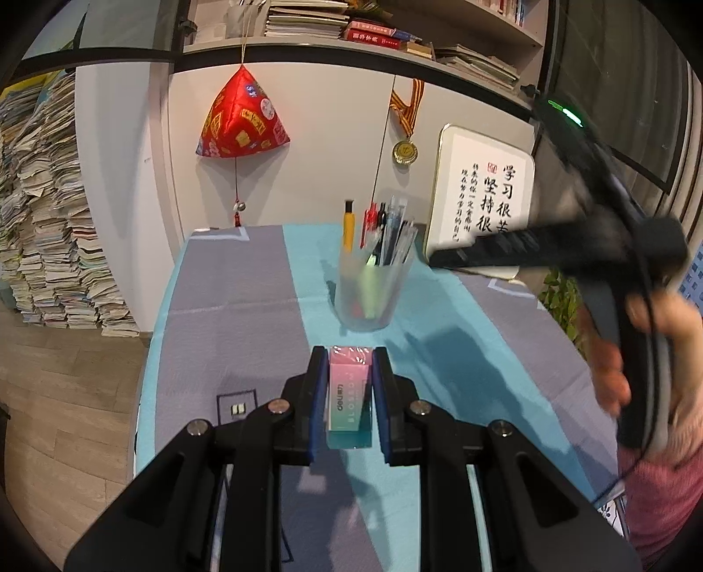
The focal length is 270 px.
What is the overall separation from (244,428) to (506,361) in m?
0.329

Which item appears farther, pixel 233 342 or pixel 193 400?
pixel 233 342

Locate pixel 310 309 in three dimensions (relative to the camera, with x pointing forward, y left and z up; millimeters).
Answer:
(322, 52, -26)

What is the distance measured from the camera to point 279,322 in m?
0.299

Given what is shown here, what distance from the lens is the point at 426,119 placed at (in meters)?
0.576

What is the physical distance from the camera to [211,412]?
0.203 metres

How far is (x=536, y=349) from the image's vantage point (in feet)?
1.040

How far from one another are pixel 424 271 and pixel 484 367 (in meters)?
0.181

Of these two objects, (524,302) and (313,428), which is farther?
(524,302)

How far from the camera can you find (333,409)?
0.109 m

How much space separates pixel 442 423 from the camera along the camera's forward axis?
2.77 inches

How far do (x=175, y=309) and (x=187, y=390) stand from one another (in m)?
0.117

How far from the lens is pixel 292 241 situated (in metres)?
0.428

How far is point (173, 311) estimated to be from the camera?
0.913ft

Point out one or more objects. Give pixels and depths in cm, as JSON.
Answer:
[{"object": "pen cup", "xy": [371, 290], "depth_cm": 26.6}, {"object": "framed calligraphy", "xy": [483, 193], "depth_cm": 39.4}, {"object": "worktop", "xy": [229, 334], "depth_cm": 27.3}, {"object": "pink-to-teal eraser", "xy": [350, 398], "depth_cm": 11.2}]

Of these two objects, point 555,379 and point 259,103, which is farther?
point 259,103

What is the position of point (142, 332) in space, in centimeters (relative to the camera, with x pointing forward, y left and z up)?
(72.1, 73.6, -15.9)

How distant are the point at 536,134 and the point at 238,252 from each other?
0.954 metres
